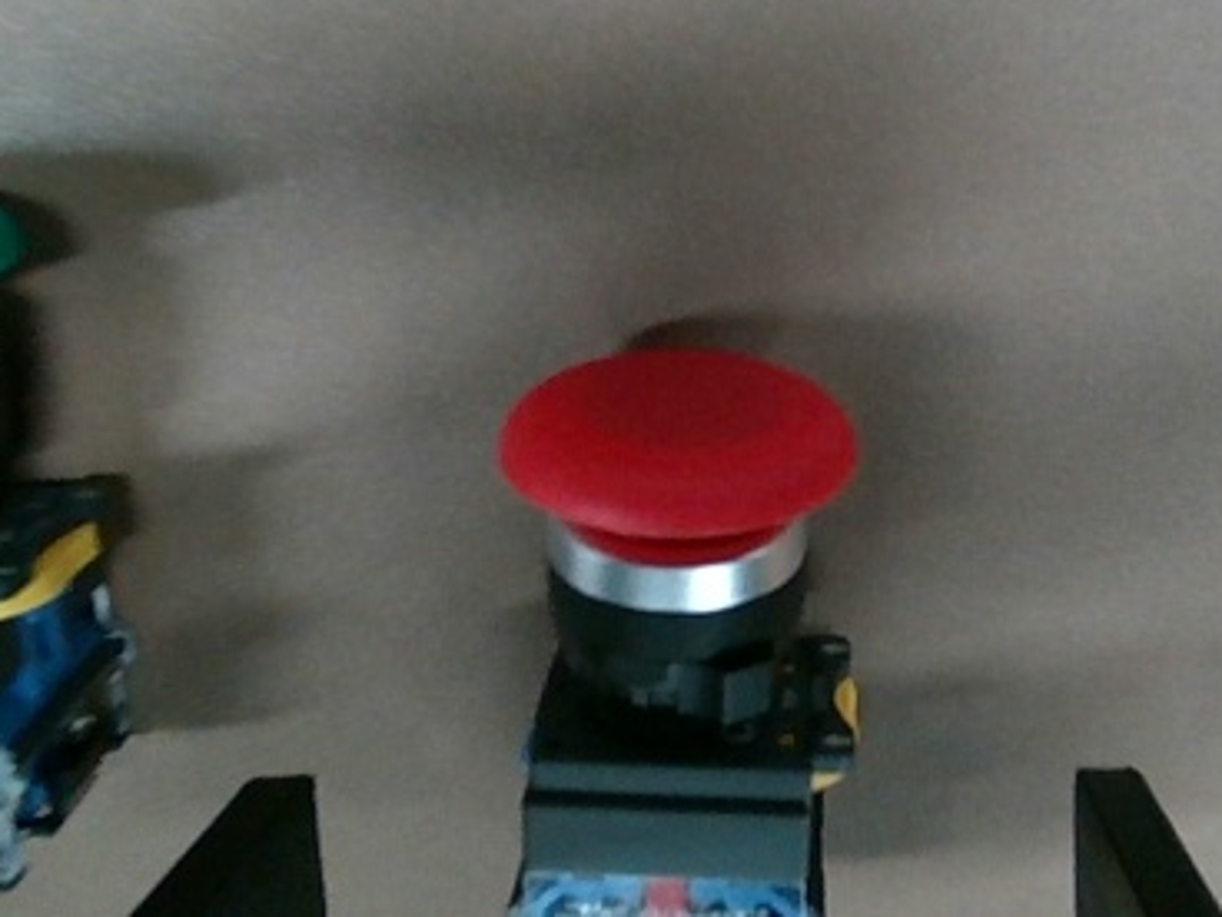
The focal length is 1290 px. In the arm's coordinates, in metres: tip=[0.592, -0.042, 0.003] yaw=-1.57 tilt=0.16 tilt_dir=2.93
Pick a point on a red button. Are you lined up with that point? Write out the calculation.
Red button: at (675, 656)
Going straight down, the gripper lands at: (696, 795)
Error right in the image ≈ 0.000 m
Error up in the image ≈ 0.028 m
Image right, in the arm's axes = (cos(yaw), sin(yaw)) = (cos(-1.57), sin(-1.57)) = (0.001, -1.000)
Image up, in the arm's axes = (-sin(yaw), cos(yaw)) = (1.000, 0.001)
Move = error right × image right + error up × image up = 0.000 × (0.001, -1.000) + 0.028 × (1.000, 0.001) = (0.028, 0.000) m
New position = tip + move = (0.592, -0.042) + (0.028, 0.000) = (0.620, -0.042) m
Length of the move = √(0.028² + 0.000²) = 0.028 m
Lined up (within 0.02 m)? 0.028 ≥ 0.02, so no
